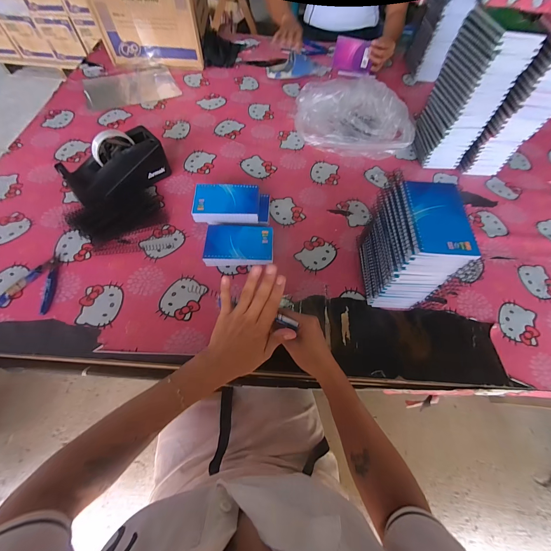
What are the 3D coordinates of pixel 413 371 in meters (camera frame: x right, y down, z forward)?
(0.242, 0.168, 0.460)

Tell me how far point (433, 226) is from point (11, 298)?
715 mm

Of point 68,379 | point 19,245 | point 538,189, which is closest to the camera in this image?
point 19,245

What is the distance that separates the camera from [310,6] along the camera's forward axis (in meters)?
1.021

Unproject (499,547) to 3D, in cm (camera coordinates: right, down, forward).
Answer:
(92.3, 112.1, 108.0)

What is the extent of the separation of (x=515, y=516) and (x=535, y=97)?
162.5 cm

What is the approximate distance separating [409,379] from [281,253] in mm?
331

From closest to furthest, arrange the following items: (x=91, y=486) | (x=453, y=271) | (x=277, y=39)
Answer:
(x=91, y=486) < (x=453, y=271) < (x=277, y=39)

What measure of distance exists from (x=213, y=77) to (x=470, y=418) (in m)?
1.800

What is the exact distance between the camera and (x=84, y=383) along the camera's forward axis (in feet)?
4.169

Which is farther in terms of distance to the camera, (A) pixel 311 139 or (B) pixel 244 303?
(A) pixel 311 139

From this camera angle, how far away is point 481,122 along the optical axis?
0.602 m

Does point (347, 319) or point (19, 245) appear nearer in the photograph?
point (347, 319)

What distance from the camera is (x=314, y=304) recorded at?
50.7cm

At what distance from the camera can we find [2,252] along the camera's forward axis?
544 mm

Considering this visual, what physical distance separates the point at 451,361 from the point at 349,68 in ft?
3.336

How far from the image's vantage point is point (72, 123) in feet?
2.458

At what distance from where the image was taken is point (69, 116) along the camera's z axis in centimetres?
76.0

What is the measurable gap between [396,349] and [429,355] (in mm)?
59

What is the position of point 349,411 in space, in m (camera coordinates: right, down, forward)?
(0.111, 0.202, 0.392)

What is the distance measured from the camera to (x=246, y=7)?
1.814 meters

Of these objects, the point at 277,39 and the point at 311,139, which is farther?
the point at 277,39

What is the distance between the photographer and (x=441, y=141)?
0.644 m
